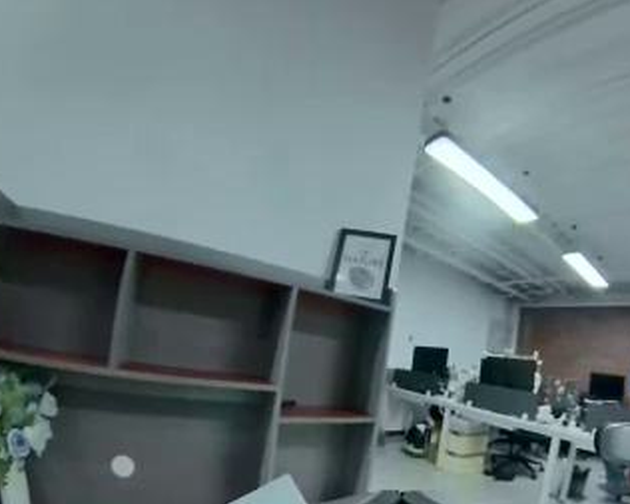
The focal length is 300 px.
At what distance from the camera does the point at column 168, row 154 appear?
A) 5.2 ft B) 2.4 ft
B
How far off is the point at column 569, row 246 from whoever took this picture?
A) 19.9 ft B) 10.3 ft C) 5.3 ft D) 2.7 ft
B
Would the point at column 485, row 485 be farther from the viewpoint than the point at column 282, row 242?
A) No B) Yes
B
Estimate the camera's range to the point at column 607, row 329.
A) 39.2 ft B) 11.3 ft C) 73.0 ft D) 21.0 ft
B
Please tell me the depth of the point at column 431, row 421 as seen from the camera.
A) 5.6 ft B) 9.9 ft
B
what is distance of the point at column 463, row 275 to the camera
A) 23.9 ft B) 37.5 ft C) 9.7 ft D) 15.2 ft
D
